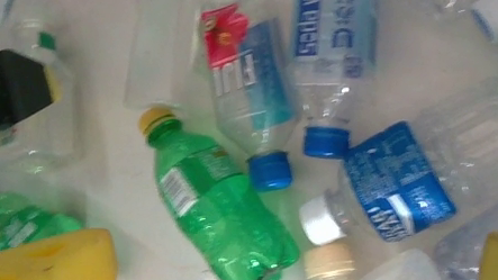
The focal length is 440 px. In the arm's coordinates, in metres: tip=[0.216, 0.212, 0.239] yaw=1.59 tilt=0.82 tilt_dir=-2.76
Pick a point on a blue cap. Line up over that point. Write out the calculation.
Blue cap: pixel (270, 172)
Spot straight below the gripper: (409, 234)
Gap right in the image: about -0.091 m
Gap up in the image: about 0.040 m
Image right, in the arm's axes = (cos(yaw), sin(yaw)) = (cos(1.59), sin(1.59)) = (-0.019, 1.000)
Image up, in the arm's axes = (-sin(yaw), cos(yaw)) = (-1.000, -0.019)
Move = gap right * image right + gap up * image up = -0.091 * (-0.019, 1.000) + 0.040 * (-1.000, -0.019) = (-0.038, -0.092) m
Goal = tip + move = (0.216, 0.212) + (-0.038, -0.092) = (0.178, 0.120) m
Length of the move = sqrt((-0.038)^2 + (-0.092)^2) = 0.100 m
Lined up before the move (within 0.02 m)? 0.100 >= 0.02, so no
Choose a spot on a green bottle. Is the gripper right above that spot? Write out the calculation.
Green bottle: pixel (245, 245)
Spot straight below the gripper: (409, 234)
Gap right in the image: about -0.102 m
Gap up in the image: about -0.008 m
Image right, in the arm's axes = (cos(yaw), sin(yaw)) = (cos(1.59), sin(1.59)) = (-0.019, 1.000)
Image up, in the arm's axes = (-sin(yaw), cos(yaw)) = (-1.000, -0.019)
Move = gap right * image right + gap up * image up = -0.102 * (-0.019, 1.000) + (-0.008) * (-1.000, -0.019) = (0.010, -0.102) m
Goal = tip + move = (0.216, 0.212) + (0.010, -0.102) = (0.226, 0.110) m
Length of the move = sqrt(0.010^2 + (-0.102)^2) = 0.102 m
Lined up (within 0.02 m)? 0.102 >= 0.02, so no
